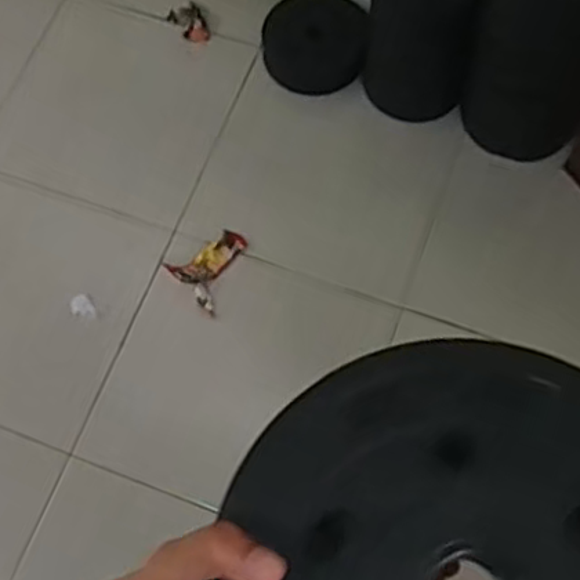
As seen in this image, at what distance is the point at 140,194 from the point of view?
145.2 centimetres

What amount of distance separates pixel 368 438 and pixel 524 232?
3.803 feet

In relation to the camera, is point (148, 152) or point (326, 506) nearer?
point (326, 506)

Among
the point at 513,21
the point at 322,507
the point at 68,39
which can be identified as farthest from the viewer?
the point at 68,39

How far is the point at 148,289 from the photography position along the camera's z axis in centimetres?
136.5

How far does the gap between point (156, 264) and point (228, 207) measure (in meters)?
0.156

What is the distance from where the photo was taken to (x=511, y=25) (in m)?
1.258

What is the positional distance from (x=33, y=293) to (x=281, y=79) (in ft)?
1.897

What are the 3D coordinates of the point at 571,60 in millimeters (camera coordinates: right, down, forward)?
(427, -350, 1275)

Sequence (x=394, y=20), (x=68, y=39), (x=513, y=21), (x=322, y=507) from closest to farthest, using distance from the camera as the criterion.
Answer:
(x=322, y=507)
(x=513, y=21)
(x=394, y=20)
(x=68, y=39)

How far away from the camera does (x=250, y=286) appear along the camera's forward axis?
4.489ft

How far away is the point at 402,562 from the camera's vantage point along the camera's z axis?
279 millimetres

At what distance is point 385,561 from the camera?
27.9cm

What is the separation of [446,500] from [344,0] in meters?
1.284

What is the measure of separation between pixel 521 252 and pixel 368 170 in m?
0.288

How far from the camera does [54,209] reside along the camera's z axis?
1.453 meters

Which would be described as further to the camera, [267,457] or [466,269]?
[466,269]

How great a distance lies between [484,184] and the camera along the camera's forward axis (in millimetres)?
1404

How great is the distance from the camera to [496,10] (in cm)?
124.5

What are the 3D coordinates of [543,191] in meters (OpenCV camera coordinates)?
(0.419, -0.163, 1.388)

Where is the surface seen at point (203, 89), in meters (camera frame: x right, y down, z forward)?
(-0.159, -0.370, 1.524)

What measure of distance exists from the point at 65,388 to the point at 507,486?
1.150 m

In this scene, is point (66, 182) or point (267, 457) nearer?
point (267, 457)
